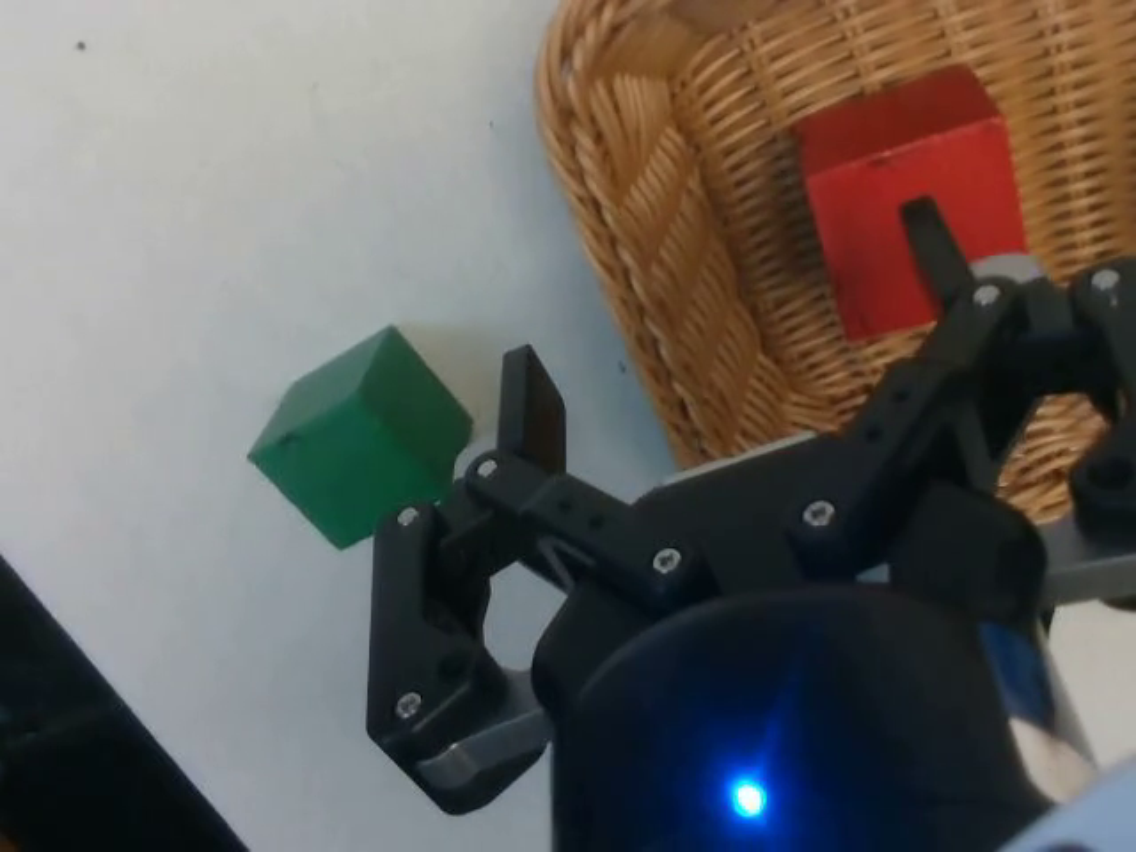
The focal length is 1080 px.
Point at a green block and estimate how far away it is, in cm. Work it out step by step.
Pixel: (354, 455)
Edges: (293, 503), (437, 376)
Apparent size = √((437 - 293)² + (503 - 376)²) = 192 px
Actual size ≈ 6.8 cm
Depth = focal length × actual size / apparent size = 1080 × 6.8 / 192 = 38.2 cm
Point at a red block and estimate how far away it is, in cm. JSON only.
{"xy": [906, 180], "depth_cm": 26.3}
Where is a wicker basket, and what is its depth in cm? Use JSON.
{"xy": [686, 265], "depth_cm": 31.8}
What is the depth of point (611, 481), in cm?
41.4
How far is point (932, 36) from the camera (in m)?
0.301
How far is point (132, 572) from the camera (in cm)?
46.7
